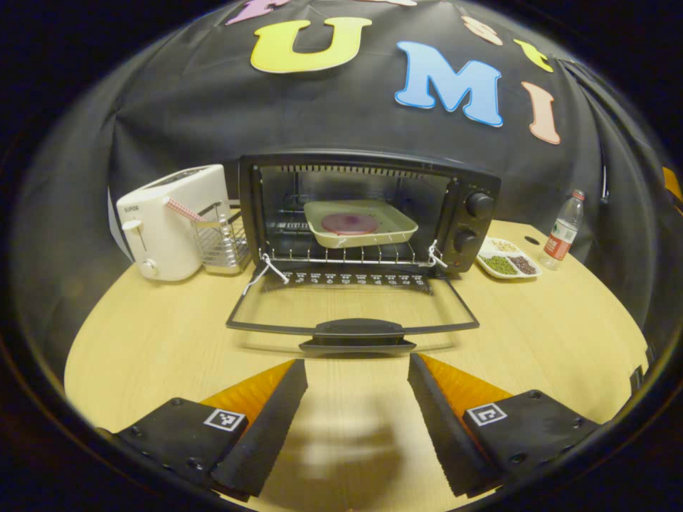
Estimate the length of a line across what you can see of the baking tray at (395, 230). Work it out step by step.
True size: about 16.1 cm
Edge pixels: (309, 225), (413, 221)
Size in pixels = sqrt((413 - 309)^2 + (225 - 221)^2) = 104 px
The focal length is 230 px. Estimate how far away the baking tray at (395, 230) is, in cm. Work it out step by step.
Distance from the camera = focal length * true size / size in pixels = 230 * 16.1 / 104 = 35.6 cm
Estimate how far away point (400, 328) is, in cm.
21.8
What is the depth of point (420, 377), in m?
0.114
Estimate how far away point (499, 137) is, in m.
0.492
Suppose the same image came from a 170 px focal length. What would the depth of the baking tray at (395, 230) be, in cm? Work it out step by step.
Distance from the camera = focal length * true size / size in pixels = 170 * 16.1 / 104 = 26.3 cm
